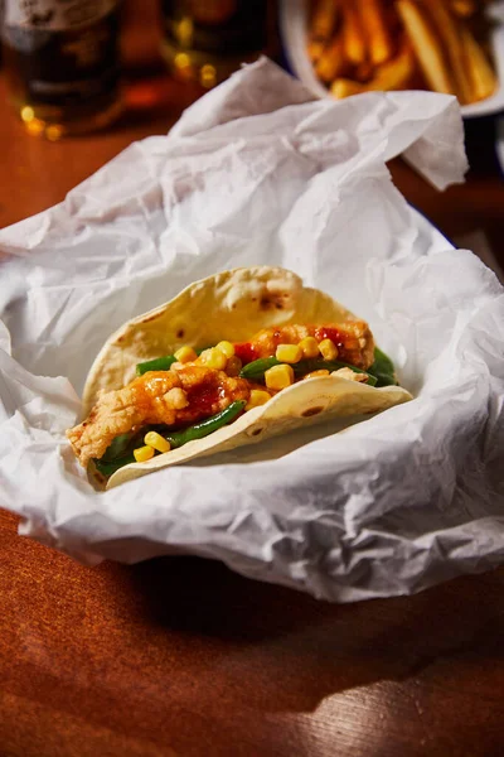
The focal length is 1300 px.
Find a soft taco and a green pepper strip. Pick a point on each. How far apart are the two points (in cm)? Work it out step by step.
Soft taco: pixel (226, 372), depth ≈ 58.6 cm
Green pepper strip: pixel (171, 438), depth ≈ 57.6 cm
Offset in the image plane ≈ 3.8 cm
Depth offset = 58.6 - 57.6 = 1.0 cm
Straight-line distance = √(offset in the image plane² + depth offset²) = √(3.8² + 1.0²) = 3.9 cm
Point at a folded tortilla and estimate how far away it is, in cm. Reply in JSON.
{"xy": [234, 324], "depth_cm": 62.4}
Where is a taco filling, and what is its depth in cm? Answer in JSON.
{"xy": [218, 389], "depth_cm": 57.6}
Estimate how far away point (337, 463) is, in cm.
52.1
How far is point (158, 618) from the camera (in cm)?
54.3
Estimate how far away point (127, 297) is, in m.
0.641
